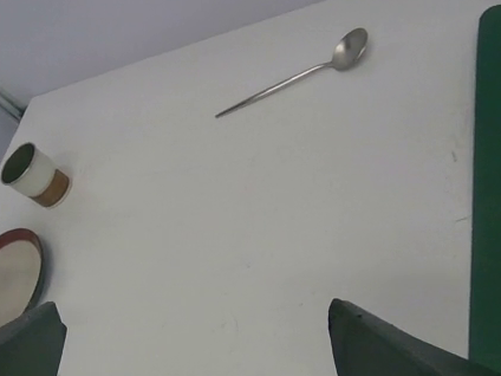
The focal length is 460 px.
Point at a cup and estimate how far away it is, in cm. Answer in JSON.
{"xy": [30, 172], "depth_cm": 68.2}
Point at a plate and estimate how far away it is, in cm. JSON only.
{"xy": [1, 284], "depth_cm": 71.4}
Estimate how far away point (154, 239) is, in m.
0.59
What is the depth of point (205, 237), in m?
0.55
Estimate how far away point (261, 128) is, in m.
0.58
